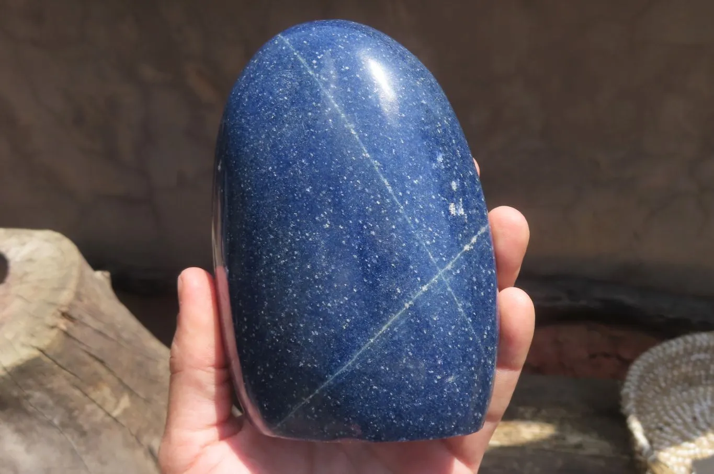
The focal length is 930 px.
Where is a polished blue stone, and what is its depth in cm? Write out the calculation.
Position in the image: (350, 243)
Edges: (316, 23), (385, 440)
Size in pixels = sqrt((385 - 316)**2 + (440 - 23)**2) = 423 px
True size ~ 16.0 cm
Depth = focal length * true size / size in pixels = 930 * 16.0 / 423 = 35.2 cm
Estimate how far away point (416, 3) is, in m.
0.48
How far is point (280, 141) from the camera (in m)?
0.35
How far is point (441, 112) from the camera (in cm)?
36.9
